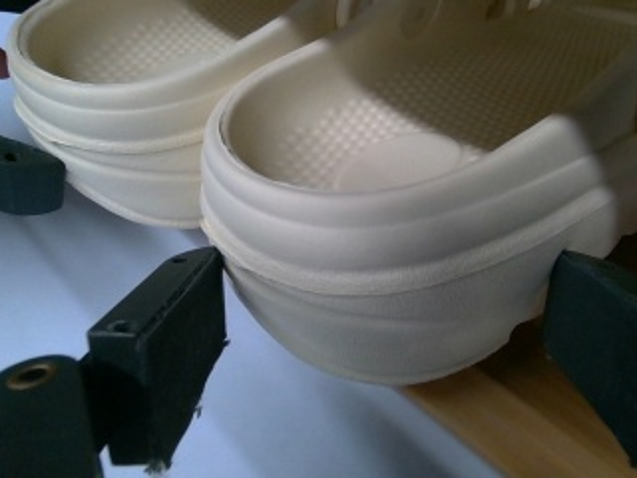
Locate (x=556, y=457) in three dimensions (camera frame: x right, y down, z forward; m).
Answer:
(0.066, 0.060, 0.115)

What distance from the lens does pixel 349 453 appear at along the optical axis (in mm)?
131

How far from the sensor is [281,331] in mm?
96

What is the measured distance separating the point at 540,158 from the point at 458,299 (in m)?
0.03

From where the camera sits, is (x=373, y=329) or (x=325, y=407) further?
(x=325, y=407)

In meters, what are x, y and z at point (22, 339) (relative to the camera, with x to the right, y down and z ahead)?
(-0.116, 0.040, 0.176)

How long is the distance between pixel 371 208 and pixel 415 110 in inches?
3.51

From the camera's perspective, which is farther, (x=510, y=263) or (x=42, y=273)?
(x=42, y=273)

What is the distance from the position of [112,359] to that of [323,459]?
9.0cm

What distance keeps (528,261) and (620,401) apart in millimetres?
28

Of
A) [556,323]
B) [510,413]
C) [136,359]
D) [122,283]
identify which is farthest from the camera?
[122,283]

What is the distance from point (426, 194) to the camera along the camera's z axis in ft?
0.23

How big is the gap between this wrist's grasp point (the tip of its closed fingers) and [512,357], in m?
0.06

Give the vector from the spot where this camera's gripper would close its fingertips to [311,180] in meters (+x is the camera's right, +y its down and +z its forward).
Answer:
(-0.017, -0.024, 0.020)

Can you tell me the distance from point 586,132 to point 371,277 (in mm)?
46

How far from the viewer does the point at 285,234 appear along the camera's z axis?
77mm

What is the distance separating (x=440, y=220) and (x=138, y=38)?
13.1 centimetres

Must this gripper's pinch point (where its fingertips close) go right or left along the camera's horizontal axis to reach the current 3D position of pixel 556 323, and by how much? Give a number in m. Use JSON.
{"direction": "right", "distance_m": 0.035}

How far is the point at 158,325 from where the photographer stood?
67 mm

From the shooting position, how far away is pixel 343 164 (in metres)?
0.14

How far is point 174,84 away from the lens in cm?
11.0

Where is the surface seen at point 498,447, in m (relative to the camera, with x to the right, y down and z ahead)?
(0.051, 0.059, 0.119)

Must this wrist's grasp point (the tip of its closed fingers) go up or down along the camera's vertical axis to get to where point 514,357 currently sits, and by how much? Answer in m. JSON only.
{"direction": "down", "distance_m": 0.031}

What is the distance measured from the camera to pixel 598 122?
0.07m

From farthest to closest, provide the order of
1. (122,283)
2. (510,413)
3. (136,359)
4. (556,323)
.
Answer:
(122,283)
(510,413)
(556,323)
(136,359)

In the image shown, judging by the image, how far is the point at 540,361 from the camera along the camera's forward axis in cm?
13.2
